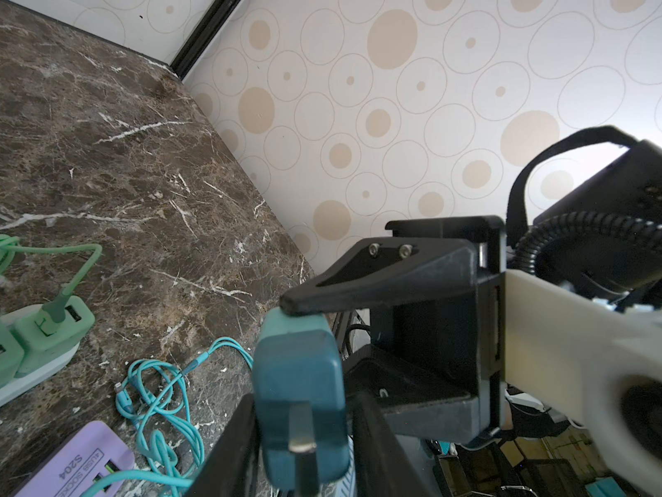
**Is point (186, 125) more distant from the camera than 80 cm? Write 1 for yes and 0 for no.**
0

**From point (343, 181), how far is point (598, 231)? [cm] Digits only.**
60.5

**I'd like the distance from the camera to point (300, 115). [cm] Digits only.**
69.9

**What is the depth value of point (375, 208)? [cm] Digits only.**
73.2

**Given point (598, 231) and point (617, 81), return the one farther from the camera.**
point (617, 81)

